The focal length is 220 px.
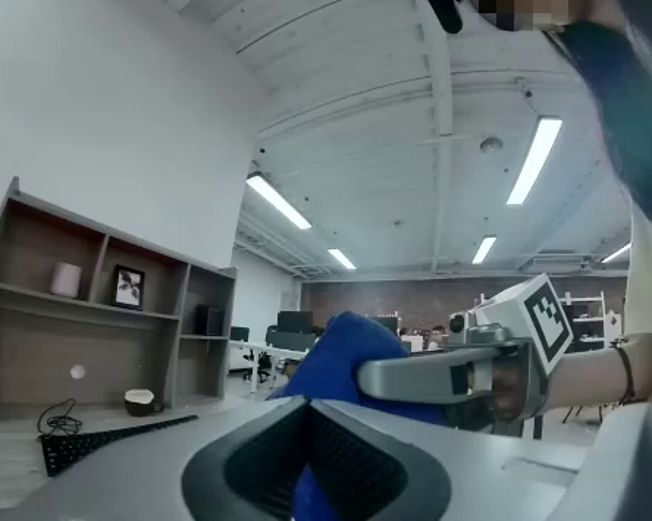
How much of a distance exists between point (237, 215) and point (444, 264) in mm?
5076

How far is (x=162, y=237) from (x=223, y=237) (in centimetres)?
35.5

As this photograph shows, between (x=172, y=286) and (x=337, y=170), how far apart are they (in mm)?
2423

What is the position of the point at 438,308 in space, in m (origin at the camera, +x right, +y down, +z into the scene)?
(2.638, 1.071, 4.841)

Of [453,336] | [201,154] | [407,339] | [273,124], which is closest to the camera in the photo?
[453,336]

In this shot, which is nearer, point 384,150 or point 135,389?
point 135,389

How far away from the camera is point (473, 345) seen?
169 mm

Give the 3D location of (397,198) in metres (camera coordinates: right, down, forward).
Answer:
(1.018, -0.894, 3.135)

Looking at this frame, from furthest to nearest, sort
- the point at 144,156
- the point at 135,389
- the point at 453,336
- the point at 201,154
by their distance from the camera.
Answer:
the point at 201,154
the point at 144,156
the point at 135,389
the point at 453,336

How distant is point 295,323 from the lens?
10.710ft

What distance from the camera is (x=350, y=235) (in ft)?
13.74

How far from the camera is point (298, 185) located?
2993 mm

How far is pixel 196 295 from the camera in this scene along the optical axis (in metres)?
0.90

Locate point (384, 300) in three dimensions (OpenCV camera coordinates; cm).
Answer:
(142.3, 94.5, 528.2)

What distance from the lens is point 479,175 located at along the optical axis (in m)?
2.50

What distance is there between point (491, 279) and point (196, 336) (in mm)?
5932

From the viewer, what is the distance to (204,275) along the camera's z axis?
0.90 m

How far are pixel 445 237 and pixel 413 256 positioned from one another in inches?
36.78

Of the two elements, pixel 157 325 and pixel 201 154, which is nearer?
pixel 157 325

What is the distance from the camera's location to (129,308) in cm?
57.1

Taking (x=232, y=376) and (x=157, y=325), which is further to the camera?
(x=232, y=376)

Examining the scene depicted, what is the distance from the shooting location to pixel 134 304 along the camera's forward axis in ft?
1.94

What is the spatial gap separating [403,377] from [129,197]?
103.0 cm
